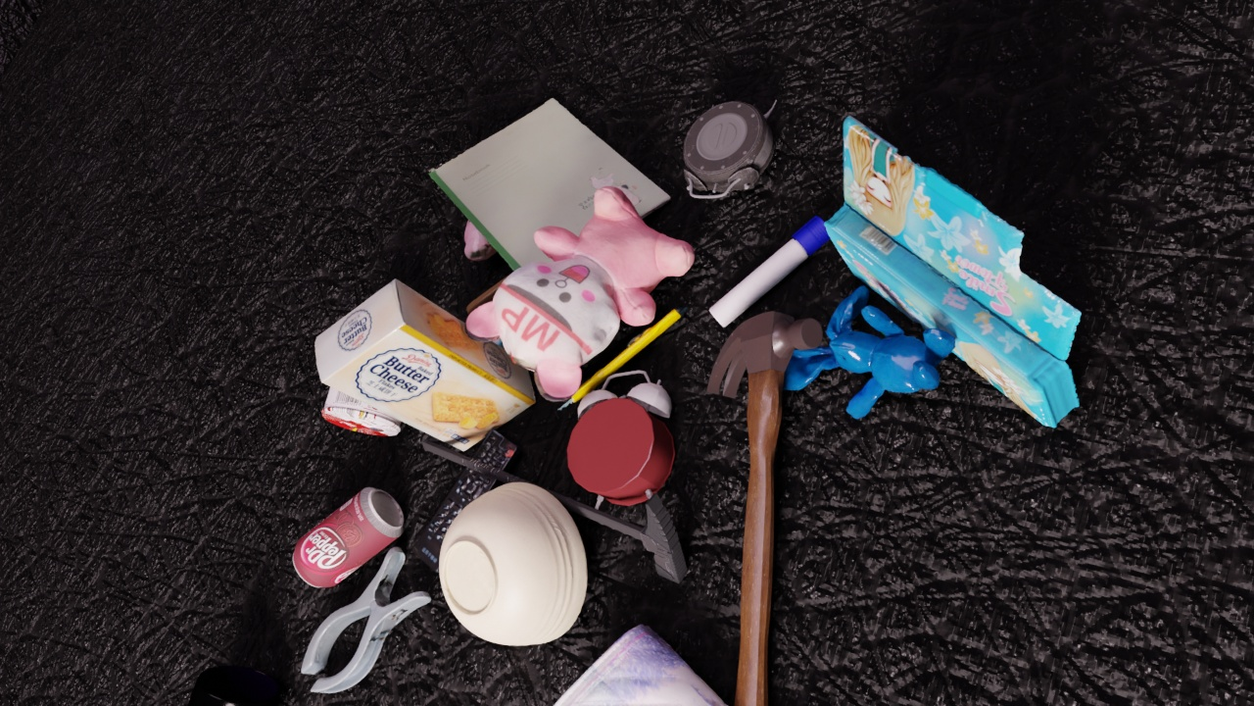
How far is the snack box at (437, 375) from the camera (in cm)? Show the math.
Edge pixels: (340, 318), (504, 424)
True span parallel to the image plane ≈ 19.2 cm
Span in pixels = √((504 − 340)² + (424 − 318)²) = 195 px
Focal length ≈ 900 px
Distance = focal length × true span ÷ span in pixels = 900 × 19.2 ÷ 195 = 88.6 cm
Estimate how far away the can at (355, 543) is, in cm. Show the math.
Edge pixels: (299, 576), (397, 501)
True span parallel to the image plane ≈ 13.1 cm
Span in pixels = √((397 − 299)² + (576 − 501)²) = 123 px
Distance = focal length × true span ÷ span in pixels = 900 × 13.1 ÷ 123 = 95.9 cm
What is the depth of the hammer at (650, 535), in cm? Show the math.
Edge pixels: (422, 438), (684, 578)
True span parallel to the image plane ≈ 28.1 cm
Span in pixels = √((684 − 422)² + (578 − 438)²) = 297 px
Distance = focal length × true span ÷ span in pixels = 900 × 28.1 ÷ 297 = 85.2 cm
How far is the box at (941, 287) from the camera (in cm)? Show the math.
Edge pixels: (847, 118), (1056, 426)
True span parallel to the image plane ≈ 27.9 cm
Span in pixels = √((1056 − 847)² + (426 − 118)²) = 372 px
Distance = focal length × true span ÷ span in pixels = 900 × 27.9 ÷ 372 = 67.5 cm
